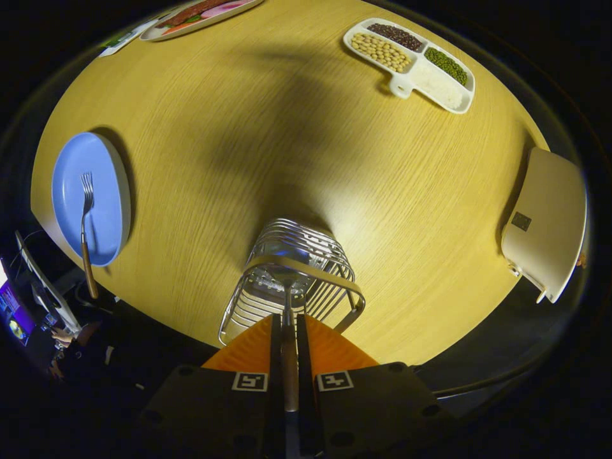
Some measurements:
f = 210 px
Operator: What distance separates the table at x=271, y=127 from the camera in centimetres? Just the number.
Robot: 16.0
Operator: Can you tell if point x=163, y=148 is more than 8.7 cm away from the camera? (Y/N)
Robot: Y
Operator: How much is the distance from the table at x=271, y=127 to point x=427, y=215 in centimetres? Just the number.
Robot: 17.6
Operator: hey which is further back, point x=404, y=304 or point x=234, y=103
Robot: point x=404, y=304
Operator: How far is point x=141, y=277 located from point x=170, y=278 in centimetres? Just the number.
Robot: 5.7
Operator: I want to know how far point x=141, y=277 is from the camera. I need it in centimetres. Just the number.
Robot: 21.7
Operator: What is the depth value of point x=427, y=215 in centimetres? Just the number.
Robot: 18.8
